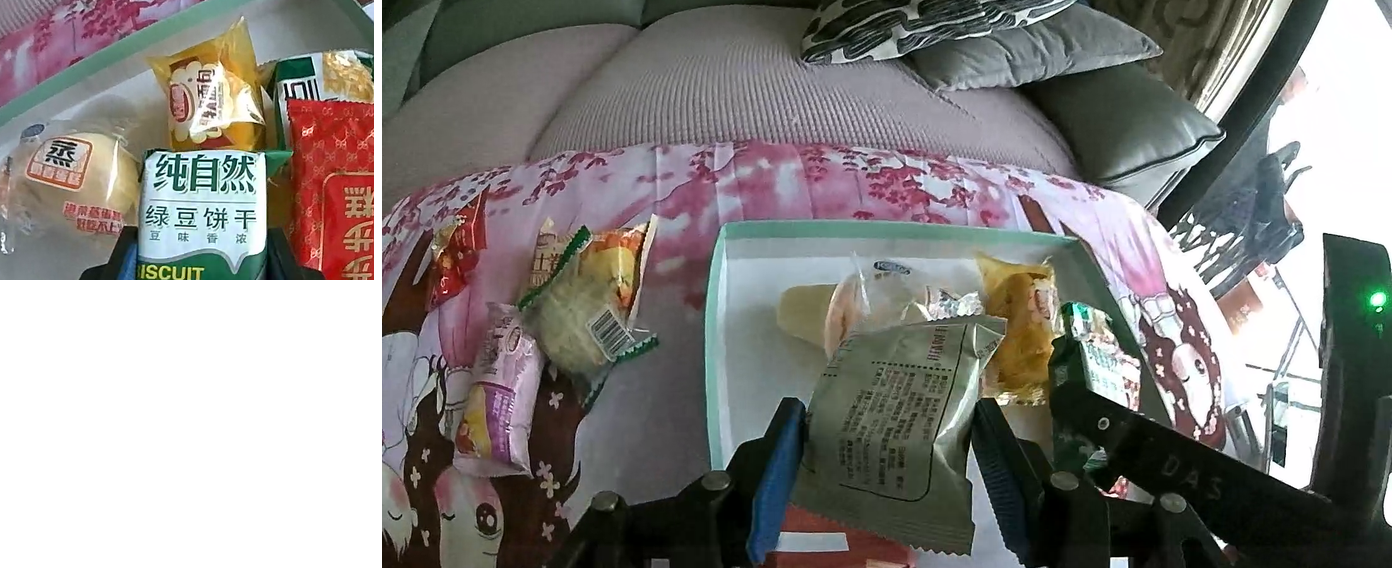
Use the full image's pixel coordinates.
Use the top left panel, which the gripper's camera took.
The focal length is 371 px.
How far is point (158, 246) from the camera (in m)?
0.110
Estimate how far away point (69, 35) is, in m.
0.295
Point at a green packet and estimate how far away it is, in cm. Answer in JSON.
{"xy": [330, 83], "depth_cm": 17.3}
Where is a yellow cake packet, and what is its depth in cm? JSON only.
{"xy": [210, 95], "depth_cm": 16.8}
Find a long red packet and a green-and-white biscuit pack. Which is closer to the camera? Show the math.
Long red packet: pixel (354, 203), depth: about 14.4 cm
Green-and-white biscuit pack: pixel (201, 245), depth: about 11.0 cm
Comparison: 11.0 < 14.4
Closer to the camera: green-and-white biscuit pack
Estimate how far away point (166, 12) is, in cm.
26.9
